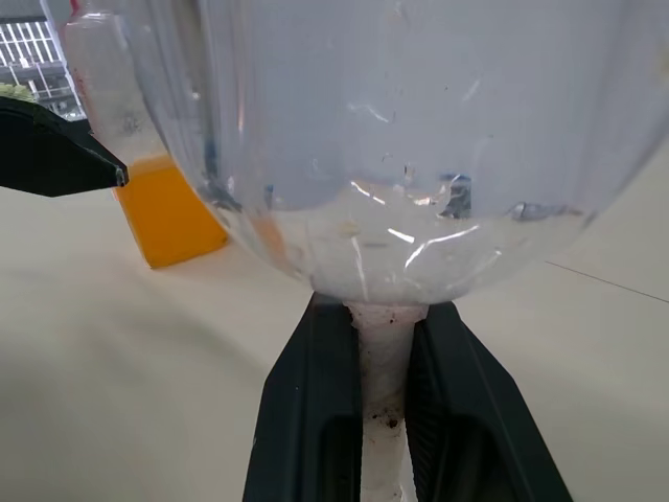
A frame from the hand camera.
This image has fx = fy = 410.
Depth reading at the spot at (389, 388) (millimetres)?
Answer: Roughly 74 millimeters.
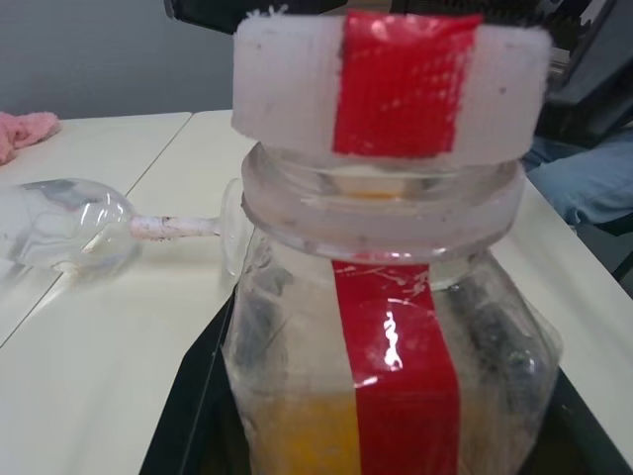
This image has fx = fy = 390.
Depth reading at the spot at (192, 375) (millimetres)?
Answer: Roughly 64 millimeters.
